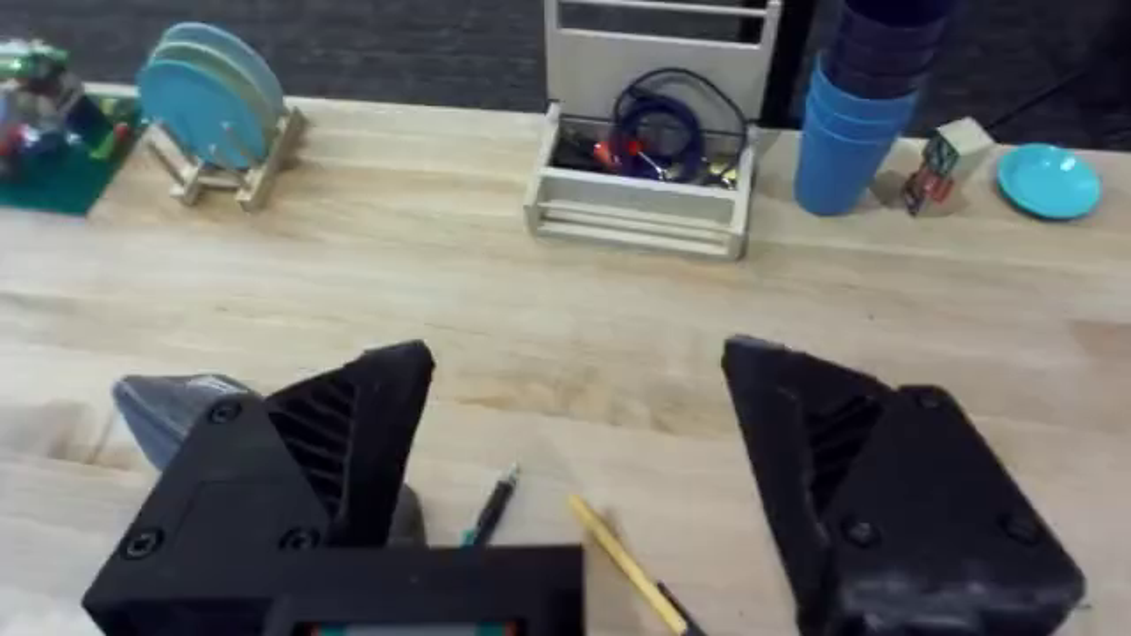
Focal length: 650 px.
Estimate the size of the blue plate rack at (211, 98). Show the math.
Actual size ≈ 16.0 cm
Opposite edges: (174, 191), (248, 44)
Apparent size = √((248 − 174)² + (191 − 44)²) = 165 px
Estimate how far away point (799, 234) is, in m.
0.554
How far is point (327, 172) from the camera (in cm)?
63.4
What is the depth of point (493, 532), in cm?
45.2
